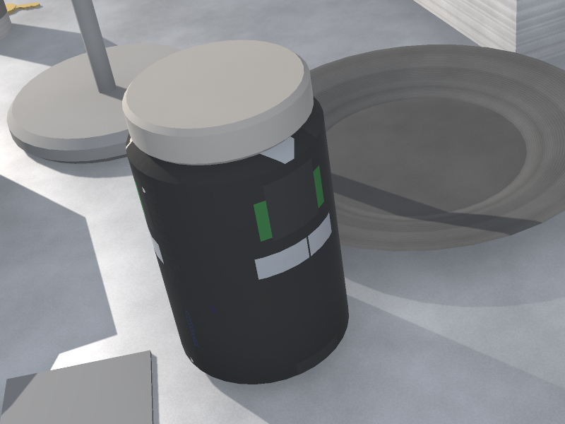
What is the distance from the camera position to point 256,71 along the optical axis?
0.324 meters

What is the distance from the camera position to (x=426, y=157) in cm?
48.3

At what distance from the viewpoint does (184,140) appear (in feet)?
0.978

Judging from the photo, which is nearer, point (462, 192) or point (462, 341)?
point (462, 341)

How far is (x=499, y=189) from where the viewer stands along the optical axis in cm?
45.0

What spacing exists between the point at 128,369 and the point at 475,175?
0.206m

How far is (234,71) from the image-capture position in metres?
0.326

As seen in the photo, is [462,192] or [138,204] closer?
[462,192]

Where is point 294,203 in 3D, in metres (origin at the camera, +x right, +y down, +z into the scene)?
(0.004, -0.003, 0.320)

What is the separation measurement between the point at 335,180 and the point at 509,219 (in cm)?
10.3

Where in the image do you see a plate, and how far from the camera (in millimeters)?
(442, 145), 490 millimeters

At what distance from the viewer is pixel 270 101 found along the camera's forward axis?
1.000ft

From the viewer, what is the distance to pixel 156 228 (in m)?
0.333

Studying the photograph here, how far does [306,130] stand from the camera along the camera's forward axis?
12.53 inches

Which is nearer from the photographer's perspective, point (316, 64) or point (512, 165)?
point (512, 165)

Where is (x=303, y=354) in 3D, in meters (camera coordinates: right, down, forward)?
(0.009, 0.058, 0.360)

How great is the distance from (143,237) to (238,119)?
0.185m

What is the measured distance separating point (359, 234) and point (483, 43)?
0.224 metres
